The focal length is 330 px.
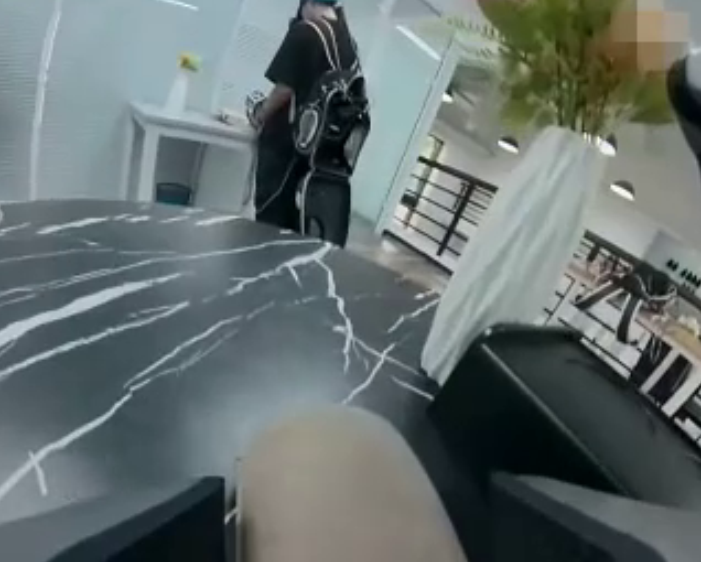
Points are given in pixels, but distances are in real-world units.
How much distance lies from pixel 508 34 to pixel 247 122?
70.70 inches

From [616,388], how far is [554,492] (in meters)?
0.215

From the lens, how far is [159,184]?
80.92 inches

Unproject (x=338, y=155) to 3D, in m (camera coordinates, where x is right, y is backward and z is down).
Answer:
(-0.055, -1.478, -0.570)

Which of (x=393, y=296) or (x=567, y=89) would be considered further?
(x=393, y=296)

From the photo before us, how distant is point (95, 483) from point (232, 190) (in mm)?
2631

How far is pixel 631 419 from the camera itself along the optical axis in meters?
0.167

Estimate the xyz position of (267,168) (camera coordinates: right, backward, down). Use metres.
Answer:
(-0.382, -1.510, -0.527)

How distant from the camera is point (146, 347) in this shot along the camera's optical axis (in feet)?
0.628

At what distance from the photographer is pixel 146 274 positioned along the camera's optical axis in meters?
0.263

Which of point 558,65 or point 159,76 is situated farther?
point 159,76

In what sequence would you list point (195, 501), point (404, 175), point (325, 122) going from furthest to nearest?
point (404, 175)
point (325, 122)
point (195, 501)

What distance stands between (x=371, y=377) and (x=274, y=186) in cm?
141.7

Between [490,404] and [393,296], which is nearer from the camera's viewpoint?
[490,404]

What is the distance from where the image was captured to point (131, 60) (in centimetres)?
170.9

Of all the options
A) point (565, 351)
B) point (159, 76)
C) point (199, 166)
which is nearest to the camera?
point (565, 351)

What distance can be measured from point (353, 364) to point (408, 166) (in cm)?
357.6

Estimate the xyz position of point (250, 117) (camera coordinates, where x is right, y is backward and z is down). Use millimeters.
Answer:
(-516, -1633, -853)

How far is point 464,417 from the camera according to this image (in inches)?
7.64

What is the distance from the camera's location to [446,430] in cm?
20.5

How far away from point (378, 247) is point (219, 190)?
5.438ft

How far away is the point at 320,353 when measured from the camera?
0.248 meters

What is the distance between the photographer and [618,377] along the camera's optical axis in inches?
8.86
